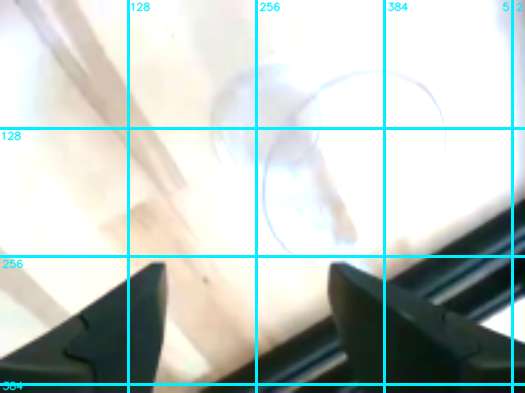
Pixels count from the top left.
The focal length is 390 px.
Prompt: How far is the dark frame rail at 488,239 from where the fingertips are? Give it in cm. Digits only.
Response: 24.6

